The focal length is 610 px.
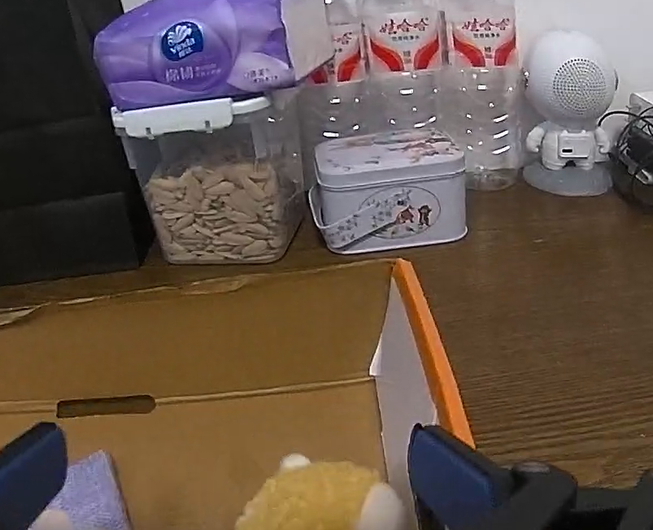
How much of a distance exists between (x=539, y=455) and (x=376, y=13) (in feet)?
1.131

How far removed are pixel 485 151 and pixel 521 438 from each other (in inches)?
11.43

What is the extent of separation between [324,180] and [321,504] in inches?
10.68

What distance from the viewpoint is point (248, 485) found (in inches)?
10.18

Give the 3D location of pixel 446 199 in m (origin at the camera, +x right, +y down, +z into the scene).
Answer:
(0.086, -0.047, 0.425)

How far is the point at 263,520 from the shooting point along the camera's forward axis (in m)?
0.175

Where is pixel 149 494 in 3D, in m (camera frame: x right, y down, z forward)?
(-0.080, 0.106, 0.256)

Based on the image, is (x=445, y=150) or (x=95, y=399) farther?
(x=445, y=150)

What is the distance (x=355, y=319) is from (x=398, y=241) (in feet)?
0.501

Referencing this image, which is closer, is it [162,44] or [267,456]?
[267,456]

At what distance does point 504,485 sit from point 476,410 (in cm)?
19.5

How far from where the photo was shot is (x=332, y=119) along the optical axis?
0.472 m

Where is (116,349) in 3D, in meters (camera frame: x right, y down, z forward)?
(-0.107, 0.043, 0.295)

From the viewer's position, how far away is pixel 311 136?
463 mm

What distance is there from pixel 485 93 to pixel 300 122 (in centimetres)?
15.4

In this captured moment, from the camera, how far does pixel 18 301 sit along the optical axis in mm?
442

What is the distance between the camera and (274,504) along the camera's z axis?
0.601 feet

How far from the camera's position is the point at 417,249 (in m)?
0.434

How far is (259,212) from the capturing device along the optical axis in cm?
41.7

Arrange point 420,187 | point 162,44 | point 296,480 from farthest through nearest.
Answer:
point 420,187 → point 162,44 → point 296,480

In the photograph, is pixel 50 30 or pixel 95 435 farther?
pixel 50 30

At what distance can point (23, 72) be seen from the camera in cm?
38.6

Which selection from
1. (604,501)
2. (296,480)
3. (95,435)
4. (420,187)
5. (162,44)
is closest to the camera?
(604,501)
